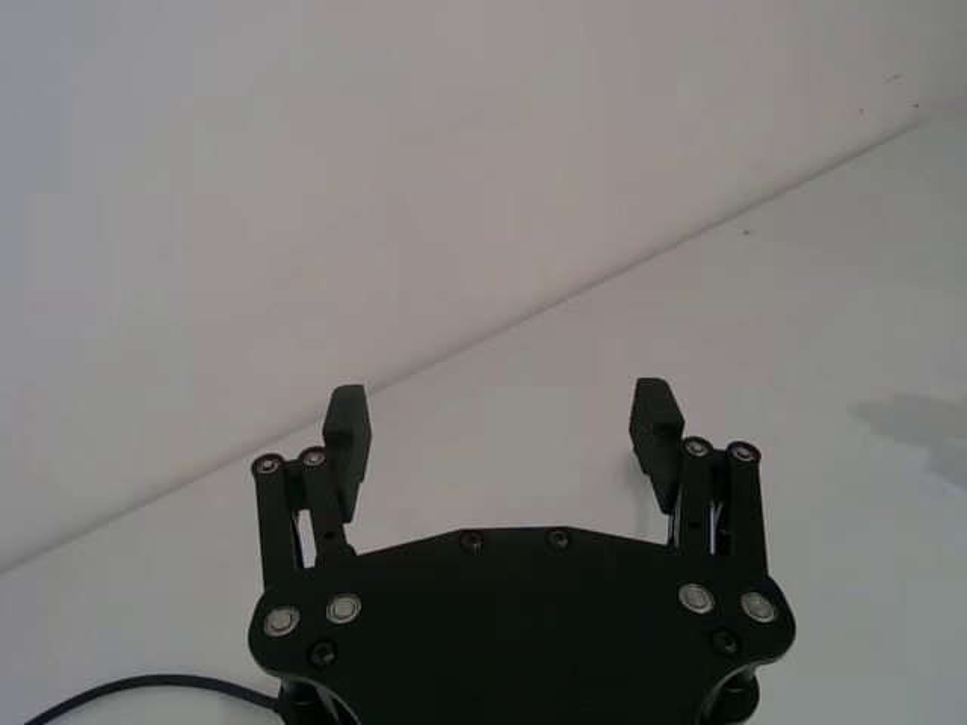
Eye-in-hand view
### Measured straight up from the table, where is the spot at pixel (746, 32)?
Its height is 16 centimeters.

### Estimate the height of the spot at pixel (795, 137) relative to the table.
Its height is 5 centimeters.

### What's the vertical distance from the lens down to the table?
It's 24 centimeters up.

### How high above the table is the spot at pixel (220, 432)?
It's 2 centimeters up.

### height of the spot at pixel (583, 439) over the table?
It's 0 centimeters up.

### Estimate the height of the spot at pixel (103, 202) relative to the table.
Its height is 20 centimeters.

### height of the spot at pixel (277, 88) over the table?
Its height is 23 centimeters.

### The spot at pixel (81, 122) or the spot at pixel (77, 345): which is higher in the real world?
It's the spot at pixel (81, 122).

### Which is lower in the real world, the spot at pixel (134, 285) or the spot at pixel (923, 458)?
The spot at pixel (923, 458) is lower.

